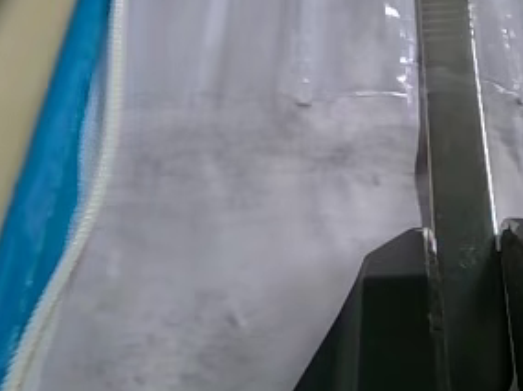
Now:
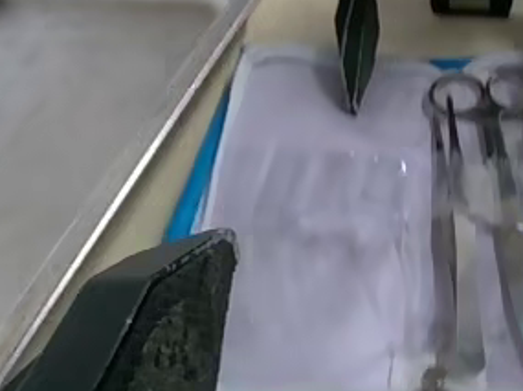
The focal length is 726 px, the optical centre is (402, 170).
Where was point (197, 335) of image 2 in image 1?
on the gripper
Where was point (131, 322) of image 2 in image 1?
on the gripper
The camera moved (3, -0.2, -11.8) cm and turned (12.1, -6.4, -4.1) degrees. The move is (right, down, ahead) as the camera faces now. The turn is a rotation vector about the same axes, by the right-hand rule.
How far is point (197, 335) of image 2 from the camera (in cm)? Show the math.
Same point in image 1: it moves with the camera, so can't triangulate
Depth by eye ≈ 8.3 cm
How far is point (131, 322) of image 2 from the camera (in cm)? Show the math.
Same point in image 1: it moves with the camera, so can't triangulate
Depth by eye ≈ 6.8 cm
